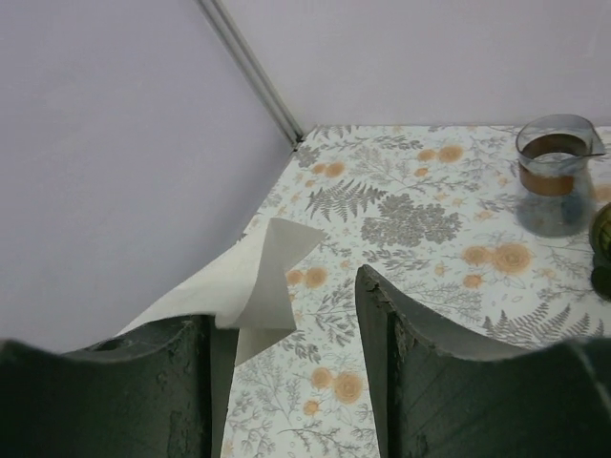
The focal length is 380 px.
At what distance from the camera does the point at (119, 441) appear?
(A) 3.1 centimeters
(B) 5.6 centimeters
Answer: B
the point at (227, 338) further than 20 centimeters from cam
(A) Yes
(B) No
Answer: B
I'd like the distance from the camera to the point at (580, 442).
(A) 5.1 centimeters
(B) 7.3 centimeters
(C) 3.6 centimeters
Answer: C
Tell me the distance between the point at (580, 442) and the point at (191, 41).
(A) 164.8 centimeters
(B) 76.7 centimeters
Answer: B
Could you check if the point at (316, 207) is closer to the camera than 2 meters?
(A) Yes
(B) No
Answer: A
